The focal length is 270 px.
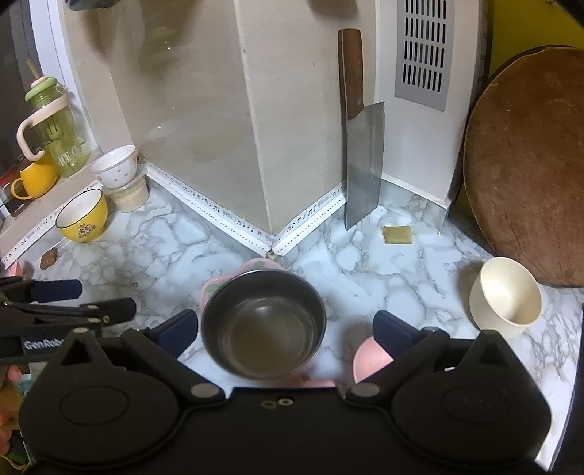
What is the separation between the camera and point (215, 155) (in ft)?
1.032

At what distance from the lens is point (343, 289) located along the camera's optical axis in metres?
0.365

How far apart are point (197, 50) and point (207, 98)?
0.188 ft

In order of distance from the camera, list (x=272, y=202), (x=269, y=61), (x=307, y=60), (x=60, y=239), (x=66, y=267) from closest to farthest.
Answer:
(x=269, y=61) → (x=307, y=60) → (x=272, y=202) → (x=66, y=267) → (x=60, y=239)

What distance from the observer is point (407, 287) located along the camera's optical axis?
0.355 meters

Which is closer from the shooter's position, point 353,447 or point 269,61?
point 353,447

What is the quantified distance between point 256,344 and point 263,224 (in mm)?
145

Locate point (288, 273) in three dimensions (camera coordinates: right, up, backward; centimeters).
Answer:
(0.2, -2.9, -29.6)

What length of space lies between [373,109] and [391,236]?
19.9 centimetres

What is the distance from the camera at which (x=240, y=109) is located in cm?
22.9

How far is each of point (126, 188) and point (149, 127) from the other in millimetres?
153

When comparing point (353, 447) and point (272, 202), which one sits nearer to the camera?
point (353, 447)

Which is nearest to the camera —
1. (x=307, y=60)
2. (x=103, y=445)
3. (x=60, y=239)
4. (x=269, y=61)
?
(x=103, y=445)

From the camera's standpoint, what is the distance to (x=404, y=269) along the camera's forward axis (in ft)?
1.240

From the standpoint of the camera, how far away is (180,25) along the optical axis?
0.652ft

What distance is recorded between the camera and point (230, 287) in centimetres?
29.4

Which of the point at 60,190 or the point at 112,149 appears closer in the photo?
the point at 60,190

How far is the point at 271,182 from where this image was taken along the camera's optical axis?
290 millimetres

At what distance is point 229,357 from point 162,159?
1.281 feet

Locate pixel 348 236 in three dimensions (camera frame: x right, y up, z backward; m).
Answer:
(0.101, 0.017, -0.434)

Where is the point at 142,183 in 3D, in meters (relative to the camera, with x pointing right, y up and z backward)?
(-0.324, 0.141, -0.535)

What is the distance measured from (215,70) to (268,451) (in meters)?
0.279

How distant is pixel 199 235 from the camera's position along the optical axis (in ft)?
1.518
